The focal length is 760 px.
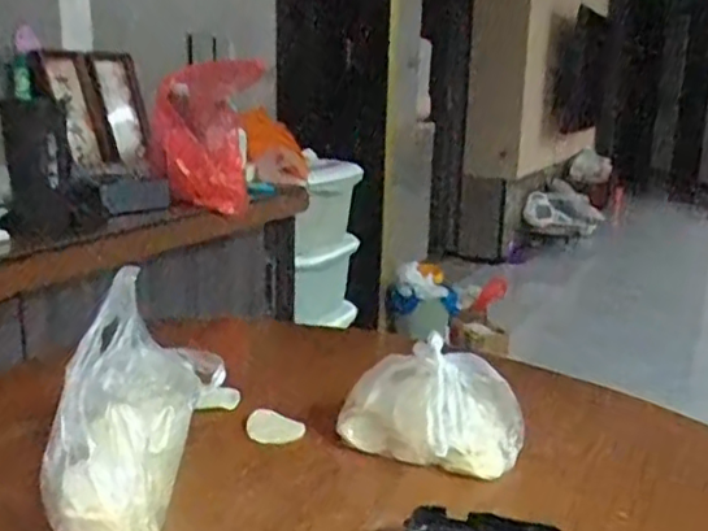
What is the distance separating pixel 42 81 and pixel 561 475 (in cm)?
115.8

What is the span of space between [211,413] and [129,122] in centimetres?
102.7

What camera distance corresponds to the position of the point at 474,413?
675 mm

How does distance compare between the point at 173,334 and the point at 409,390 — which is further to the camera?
the point at 173,334

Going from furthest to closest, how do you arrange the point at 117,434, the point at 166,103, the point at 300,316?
the point at 300,316 → the point at 166,103 → the point at 117,434

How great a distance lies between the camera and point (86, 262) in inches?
42.17

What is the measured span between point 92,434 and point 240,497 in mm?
144

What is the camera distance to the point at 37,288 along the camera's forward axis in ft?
3.287

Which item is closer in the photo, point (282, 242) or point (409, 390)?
point (409, 390)

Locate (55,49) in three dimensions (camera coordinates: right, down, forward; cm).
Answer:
(-55.2, -39.9, 141.0)

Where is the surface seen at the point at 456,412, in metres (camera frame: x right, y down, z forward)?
(0.091, 0.130, 0.669)

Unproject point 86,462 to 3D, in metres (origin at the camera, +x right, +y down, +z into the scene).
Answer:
(-0.182, 0.134, 0.516)

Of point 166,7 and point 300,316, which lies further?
point 300,316

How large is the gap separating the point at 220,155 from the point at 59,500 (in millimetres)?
894

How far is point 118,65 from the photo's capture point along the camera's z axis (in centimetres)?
155.0

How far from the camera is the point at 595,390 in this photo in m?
0.842

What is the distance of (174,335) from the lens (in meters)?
1.178

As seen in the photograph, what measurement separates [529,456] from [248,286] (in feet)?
2.892

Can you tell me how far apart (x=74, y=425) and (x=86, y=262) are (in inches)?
23.19

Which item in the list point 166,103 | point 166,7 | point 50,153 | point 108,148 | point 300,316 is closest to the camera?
point 50,153

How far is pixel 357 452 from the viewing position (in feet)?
2.256

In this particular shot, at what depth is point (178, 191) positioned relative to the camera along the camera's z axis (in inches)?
53.15

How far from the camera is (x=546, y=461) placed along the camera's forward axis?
2.404ft
